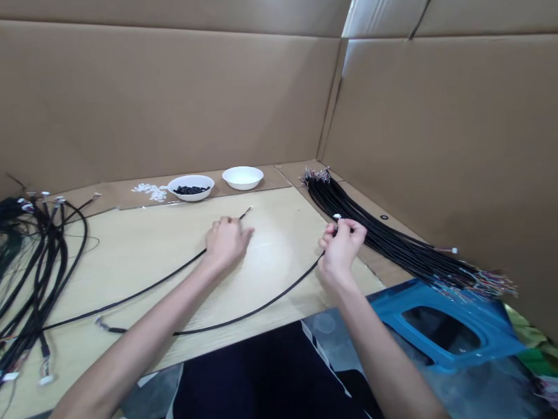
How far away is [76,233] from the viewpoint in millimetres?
473

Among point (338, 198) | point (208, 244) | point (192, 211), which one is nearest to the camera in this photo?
point (208, 244)

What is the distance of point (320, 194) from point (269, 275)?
12.84 inches

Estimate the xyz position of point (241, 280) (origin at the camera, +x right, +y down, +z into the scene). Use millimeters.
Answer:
(-71, 174, 420)

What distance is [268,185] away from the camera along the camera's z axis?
2.210 ft

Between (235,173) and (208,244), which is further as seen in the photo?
(235,173)

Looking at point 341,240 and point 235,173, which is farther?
point 235,173

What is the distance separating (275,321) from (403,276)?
0.888 feet

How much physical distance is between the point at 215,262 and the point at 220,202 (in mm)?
272

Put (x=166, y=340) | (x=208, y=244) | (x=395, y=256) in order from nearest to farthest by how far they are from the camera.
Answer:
(x=166, y=340) → (x=208, y=244) → (x=395, y=256)

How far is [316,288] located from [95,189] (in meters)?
0.674

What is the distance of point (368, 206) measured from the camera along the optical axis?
0.615 meters

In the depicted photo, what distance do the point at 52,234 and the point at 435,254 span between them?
79.2cm

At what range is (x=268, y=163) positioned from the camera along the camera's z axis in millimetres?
816

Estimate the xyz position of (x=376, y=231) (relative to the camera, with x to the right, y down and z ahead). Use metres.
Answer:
(0.217, 0.065, 0.515)

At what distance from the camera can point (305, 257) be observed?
0.478 metres

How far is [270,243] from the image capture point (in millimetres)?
496

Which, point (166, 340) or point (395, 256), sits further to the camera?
point (395, 256)

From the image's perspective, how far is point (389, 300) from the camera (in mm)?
962

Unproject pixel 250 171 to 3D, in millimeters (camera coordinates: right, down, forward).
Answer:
(-82, -145, 628)

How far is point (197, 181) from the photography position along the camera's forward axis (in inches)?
24.48

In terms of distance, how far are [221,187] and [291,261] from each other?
0.341 metres

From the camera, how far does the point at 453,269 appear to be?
43.0 cm
